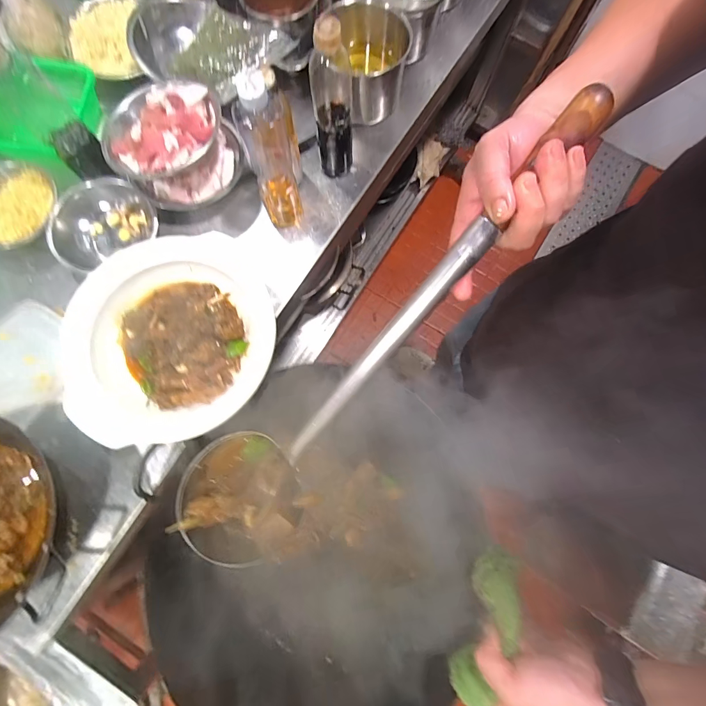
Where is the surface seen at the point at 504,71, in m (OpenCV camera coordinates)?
(0.600, -1.112, 1.462)

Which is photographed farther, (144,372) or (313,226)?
(313,226)

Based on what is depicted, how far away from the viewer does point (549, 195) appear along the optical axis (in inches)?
10.39

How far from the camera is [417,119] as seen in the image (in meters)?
0.704

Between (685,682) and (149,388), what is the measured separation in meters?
0.642

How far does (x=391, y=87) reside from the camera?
653 millimetres

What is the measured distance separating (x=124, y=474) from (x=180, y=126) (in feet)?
1.682

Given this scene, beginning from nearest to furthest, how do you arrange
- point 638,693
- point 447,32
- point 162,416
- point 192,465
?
point 638,693, point 192,465, point 162,416, point 447,32

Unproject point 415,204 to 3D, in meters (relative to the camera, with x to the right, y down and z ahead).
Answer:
(0.242, -0.572, 1.424)

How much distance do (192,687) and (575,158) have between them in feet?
2.176

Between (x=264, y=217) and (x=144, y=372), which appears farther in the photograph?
(x=264, y=217)

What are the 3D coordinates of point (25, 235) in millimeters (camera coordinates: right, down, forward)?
(-528, -189, 598)

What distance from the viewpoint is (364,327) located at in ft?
4.927

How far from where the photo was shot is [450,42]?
2.499ft

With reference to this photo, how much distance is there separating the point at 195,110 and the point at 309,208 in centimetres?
21.9

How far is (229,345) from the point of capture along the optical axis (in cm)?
55.2

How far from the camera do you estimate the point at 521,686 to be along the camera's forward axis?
0.285 m

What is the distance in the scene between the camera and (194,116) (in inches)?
21.85

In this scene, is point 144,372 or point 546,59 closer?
point 144,372

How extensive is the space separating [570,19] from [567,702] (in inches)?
62.82

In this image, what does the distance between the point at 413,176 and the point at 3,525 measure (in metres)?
1.401

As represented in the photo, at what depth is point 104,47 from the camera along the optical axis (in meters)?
0.681

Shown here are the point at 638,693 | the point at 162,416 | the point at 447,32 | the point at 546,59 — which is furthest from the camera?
the point at 546,59
